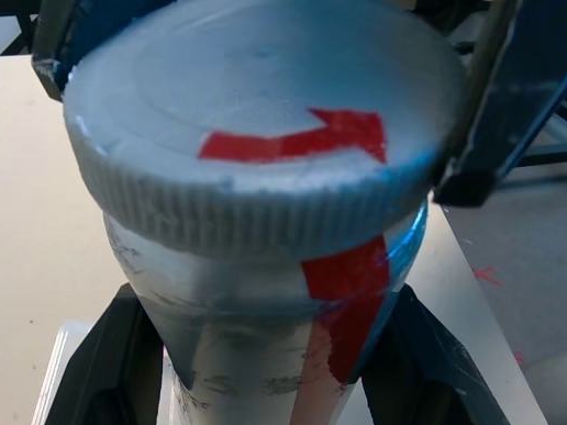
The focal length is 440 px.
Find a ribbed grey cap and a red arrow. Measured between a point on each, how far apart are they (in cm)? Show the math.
Ribbed grey cap: pixel (242, 129), depth ≈ 5.5 cm
Red arrow: pixel (347, 129), depth ≈ 5.4 cm
Offset across the image ≈ 1.3 cm
Depth offset = 5.5 − 5.4 = 0.1 cm
Distance = √(offset across the image² + depth offset²) = √(1.3² + 0.1²) = 1.3 cm
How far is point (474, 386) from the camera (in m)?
0.07
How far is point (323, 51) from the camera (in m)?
0.06
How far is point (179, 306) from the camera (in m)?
0.07
